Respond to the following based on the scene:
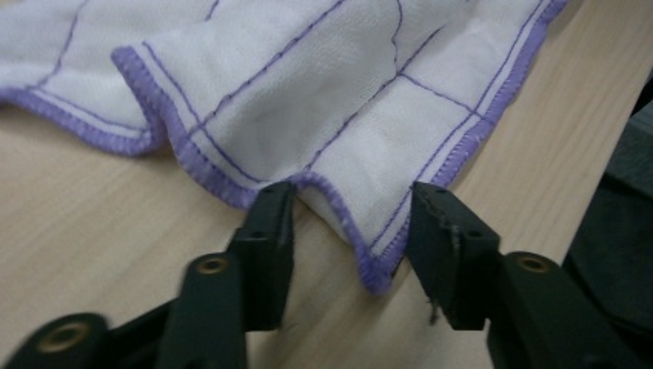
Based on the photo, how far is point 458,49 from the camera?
0.154 m

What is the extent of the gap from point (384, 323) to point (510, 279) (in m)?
0.051

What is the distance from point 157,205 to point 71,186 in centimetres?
3.0

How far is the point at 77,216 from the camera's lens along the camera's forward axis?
4.27 inches

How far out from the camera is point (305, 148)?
0.344 feet

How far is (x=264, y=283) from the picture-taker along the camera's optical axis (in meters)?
0.069

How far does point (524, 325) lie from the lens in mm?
54

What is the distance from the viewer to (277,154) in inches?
3.95

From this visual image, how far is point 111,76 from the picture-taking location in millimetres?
130

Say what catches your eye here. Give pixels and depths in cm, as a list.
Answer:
- cloth (308, 93): 10.0 cm

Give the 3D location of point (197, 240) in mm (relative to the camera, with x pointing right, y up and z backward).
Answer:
(-42, -18, -108)

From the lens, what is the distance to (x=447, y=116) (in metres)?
0.137

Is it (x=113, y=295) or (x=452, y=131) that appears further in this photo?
(x=452, y=131)

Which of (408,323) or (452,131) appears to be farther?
(452,131)

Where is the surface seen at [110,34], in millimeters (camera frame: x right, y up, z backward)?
(-88, 61, -134)

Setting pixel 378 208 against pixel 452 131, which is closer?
pixel 378 208

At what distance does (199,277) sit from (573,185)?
0.458ft

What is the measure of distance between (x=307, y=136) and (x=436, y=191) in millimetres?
42
